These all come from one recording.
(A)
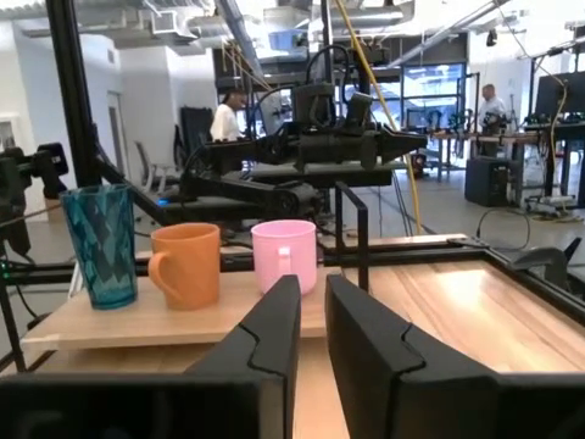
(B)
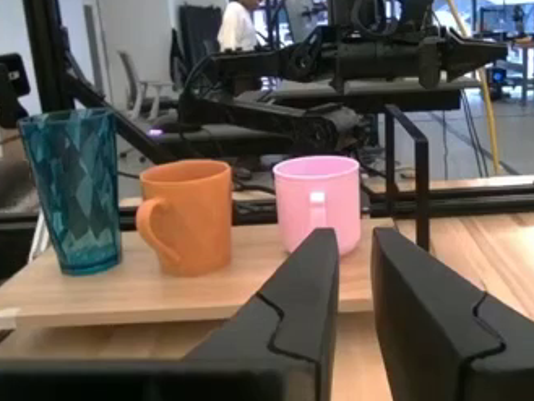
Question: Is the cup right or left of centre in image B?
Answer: Left

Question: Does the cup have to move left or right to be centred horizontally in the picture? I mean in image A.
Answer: Right

